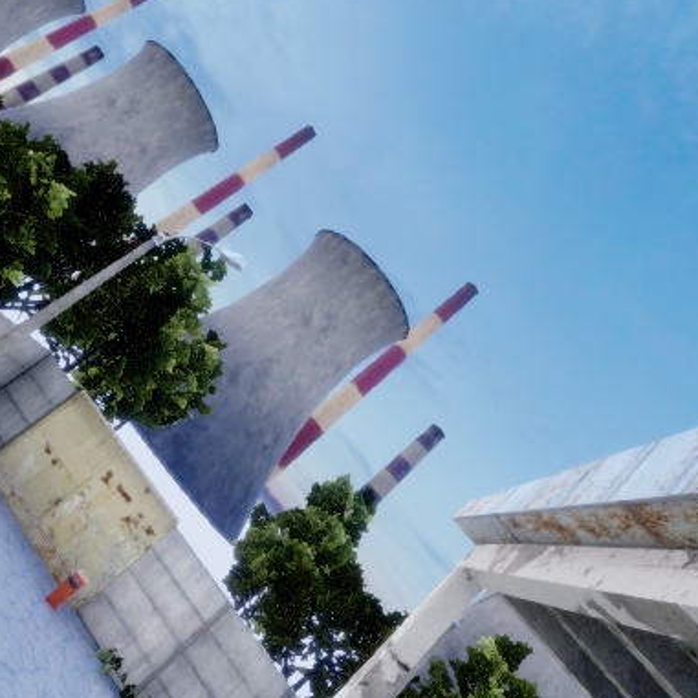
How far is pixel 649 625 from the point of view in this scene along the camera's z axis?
4.14 m

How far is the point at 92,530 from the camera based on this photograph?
1938 centimetres

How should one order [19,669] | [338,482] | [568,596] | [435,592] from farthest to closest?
[338,482], [19,669], [435,592], [568,596]

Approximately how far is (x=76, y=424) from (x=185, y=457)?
6150 cm

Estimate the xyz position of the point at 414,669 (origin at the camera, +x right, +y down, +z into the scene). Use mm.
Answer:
(1815, 9153, 18494)

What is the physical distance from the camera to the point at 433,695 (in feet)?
75.2

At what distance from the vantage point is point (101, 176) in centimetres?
1913

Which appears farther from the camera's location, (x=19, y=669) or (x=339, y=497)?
(x=339, y=497)

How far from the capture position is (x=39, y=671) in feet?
47.3

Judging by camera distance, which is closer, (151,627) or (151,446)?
(151,627)

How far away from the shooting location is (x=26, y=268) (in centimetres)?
1679

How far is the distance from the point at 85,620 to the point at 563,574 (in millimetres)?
17957

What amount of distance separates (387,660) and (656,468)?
432cm

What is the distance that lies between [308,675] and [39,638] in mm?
10248

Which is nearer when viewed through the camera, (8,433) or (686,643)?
(686,643)

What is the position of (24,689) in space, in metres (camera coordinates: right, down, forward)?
(-7.13, 7.30, 13.33)

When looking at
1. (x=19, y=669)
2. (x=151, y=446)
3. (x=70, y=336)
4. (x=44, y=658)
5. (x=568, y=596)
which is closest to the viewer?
(x=568, y=596)

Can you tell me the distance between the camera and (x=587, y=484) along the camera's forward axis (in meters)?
5.00

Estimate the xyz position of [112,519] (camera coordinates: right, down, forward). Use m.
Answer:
(-7.82, 5.42, 19.54)

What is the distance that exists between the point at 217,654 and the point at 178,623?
4.89 ft

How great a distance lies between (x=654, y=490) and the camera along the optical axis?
390cm

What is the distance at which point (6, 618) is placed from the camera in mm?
14562

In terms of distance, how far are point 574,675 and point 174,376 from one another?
31176 millimetres
